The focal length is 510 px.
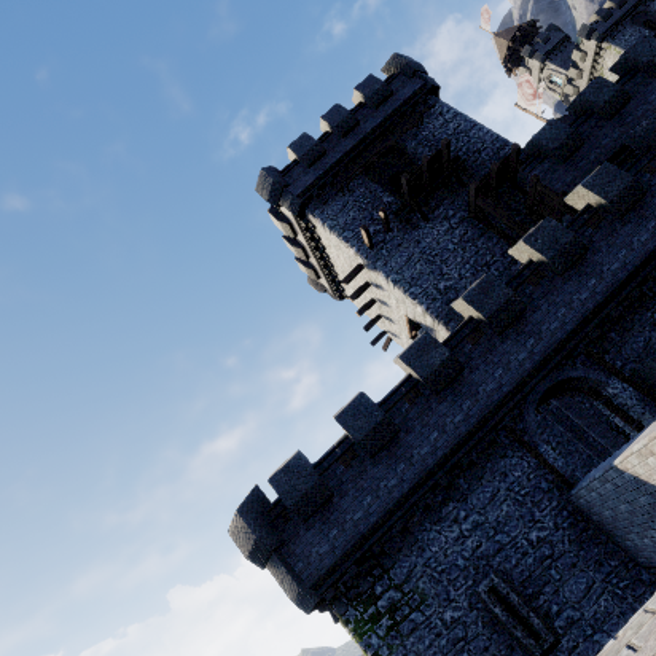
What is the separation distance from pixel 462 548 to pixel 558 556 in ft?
9.06

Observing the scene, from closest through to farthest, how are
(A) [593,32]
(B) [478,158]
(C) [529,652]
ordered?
1. (C) [529,652]
2. (B) [478,158]
3. (A) [593,32]

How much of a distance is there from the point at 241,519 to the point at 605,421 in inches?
1029

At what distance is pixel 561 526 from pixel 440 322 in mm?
11002

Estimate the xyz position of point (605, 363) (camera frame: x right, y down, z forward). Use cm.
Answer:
(908, 120, 1607)

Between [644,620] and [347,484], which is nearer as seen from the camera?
[644,620]

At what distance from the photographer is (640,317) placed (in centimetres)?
1660

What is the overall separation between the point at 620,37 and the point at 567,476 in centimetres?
6758

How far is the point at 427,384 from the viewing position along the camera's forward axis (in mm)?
16599

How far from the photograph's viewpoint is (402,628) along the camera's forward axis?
14508 mm

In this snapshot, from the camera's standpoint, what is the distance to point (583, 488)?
41.0 ft

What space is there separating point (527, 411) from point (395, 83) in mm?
21467

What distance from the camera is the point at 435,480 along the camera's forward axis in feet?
51.5

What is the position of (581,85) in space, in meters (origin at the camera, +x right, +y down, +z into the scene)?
(34.11, -32.00, 69.13)

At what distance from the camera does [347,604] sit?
49.8 ft

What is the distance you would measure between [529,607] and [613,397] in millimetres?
7165

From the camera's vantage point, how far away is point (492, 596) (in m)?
14.1

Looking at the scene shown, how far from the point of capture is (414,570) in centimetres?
1510

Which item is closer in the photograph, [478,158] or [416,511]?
[416,511]

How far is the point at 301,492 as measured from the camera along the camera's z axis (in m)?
16.1

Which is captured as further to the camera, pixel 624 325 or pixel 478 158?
pixel 478 158

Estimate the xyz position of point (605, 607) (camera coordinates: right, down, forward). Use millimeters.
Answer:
(7881, 7891, 13392)

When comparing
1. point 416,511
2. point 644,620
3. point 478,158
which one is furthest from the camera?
point 478,158
